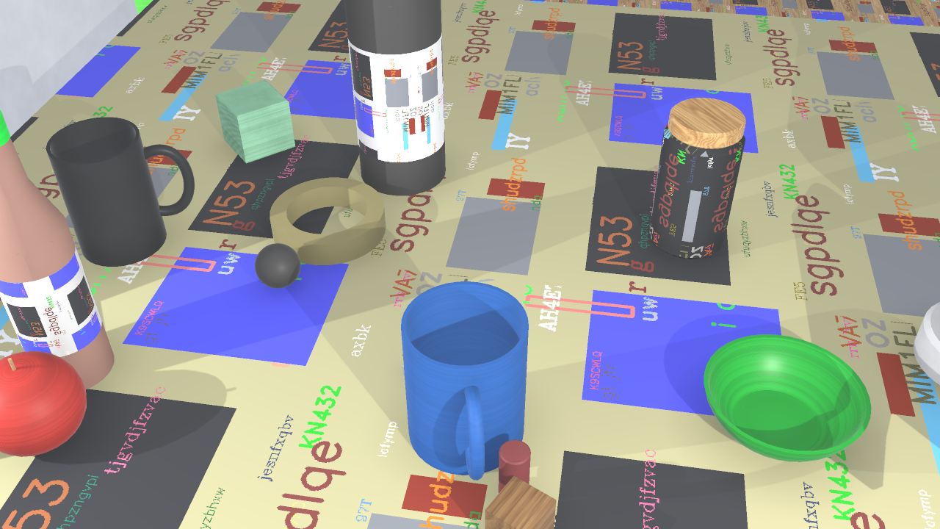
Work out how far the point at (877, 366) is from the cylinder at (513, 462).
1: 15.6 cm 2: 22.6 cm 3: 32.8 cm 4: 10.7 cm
3
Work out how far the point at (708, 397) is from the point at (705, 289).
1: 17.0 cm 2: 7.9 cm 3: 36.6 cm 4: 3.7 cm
1
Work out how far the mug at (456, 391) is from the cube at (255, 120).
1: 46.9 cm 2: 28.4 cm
1
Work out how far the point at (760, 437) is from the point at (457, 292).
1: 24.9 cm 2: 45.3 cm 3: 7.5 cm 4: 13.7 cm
1
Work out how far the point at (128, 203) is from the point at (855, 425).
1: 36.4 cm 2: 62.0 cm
2
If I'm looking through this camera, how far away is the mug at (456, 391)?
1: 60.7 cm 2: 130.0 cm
1
